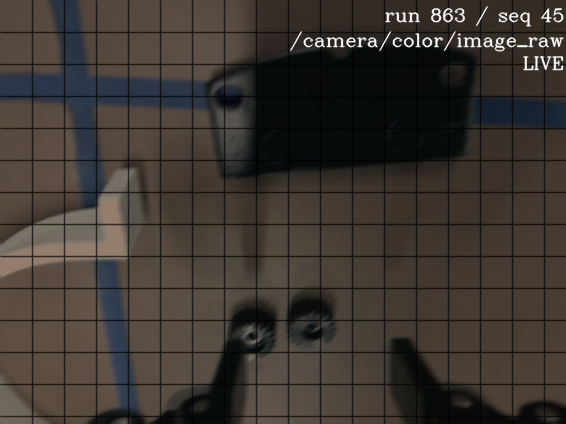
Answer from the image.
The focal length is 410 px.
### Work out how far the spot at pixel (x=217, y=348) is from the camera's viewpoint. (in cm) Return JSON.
{"result_cm": 20.0}

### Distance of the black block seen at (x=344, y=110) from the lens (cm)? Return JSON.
{"result_cm": 13.9}

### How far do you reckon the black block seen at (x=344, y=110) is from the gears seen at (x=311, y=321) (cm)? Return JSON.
{"result_cm": 9.4}

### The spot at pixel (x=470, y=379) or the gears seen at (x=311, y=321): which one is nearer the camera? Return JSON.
{"result": "gears seen at (x=311, y=321)"}

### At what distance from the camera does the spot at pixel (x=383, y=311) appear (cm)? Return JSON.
{"result_cm": 19.1}

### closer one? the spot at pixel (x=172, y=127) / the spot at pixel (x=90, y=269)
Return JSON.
{"result": "spot at pixel (x=172, y=127)"}

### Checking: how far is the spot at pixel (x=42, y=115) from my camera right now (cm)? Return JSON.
{"result_cm": 14.9}

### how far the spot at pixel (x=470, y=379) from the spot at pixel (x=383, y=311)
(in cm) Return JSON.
{"result_cm": 6.7}

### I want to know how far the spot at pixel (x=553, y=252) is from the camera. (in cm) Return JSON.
{"result_cm": 17.8}

